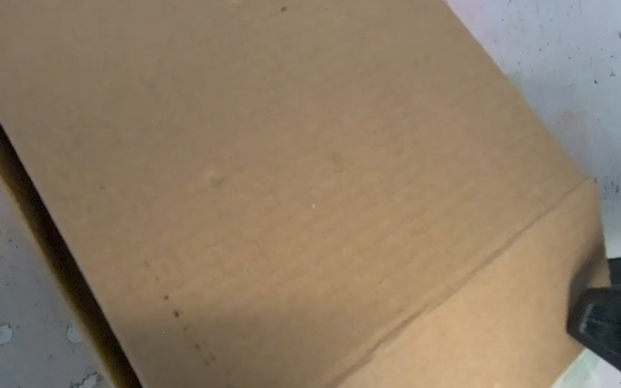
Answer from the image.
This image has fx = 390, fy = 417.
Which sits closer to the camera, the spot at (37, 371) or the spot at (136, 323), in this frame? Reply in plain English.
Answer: The spot at (136, 323), I think.
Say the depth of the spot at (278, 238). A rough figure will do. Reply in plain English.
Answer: I'd estimate 10 cm.
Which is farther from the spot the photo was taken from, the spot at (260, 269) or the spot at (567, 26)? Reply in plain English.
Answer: I'd go with the spot at (567, 26).
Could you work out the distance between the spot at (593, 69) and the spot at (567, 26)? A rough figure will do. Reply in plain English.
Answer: I'd say 3 cm.
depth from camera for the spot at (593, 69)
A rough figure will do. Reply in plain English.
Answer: The spot at (593, 69) sits about 34 cm away.
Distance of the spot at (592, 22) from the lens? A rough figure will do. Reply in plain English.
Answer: About 35 cm.
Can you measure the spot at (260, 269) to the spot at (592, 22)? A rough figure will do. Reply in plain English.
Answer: About 35 cm apart.
